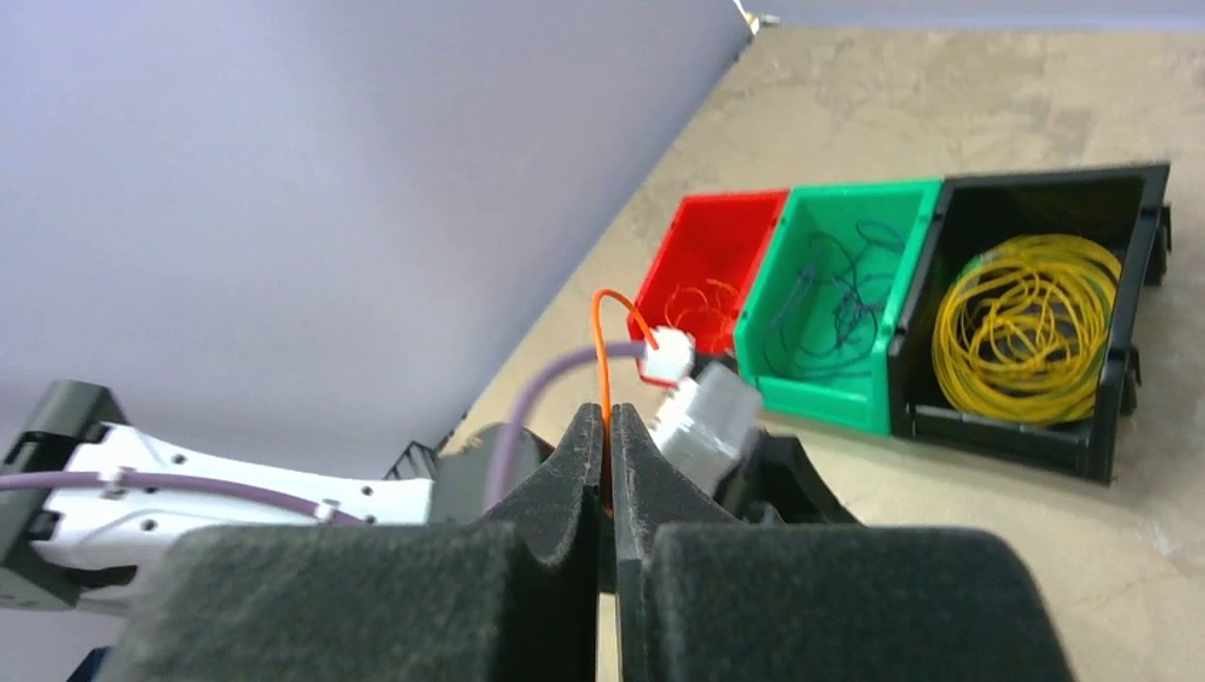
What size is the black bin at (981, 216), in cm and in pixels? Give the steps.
Real size ≈ 18.1 cm
Edges: (994, 456), (1059, 172)
Apparent size = √((1059 − 994)² + (456 − 172)²) = 291 px
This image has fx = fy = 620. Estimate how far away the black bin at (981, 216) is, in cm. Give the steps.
Distance from the camera = focal length × real size / apparent size = 620 × 18.1 / 291 = 38.6 cm
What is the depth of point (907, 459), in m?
0.437
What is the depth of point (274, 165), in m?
0.625
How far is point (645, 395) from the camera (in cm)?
62.5
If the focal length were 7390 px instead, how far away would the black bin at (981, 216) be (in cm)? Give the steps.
Distance from the camera = focal length × real size / apparent size = 7390 × 18.1 / 291 = 459.7 cm
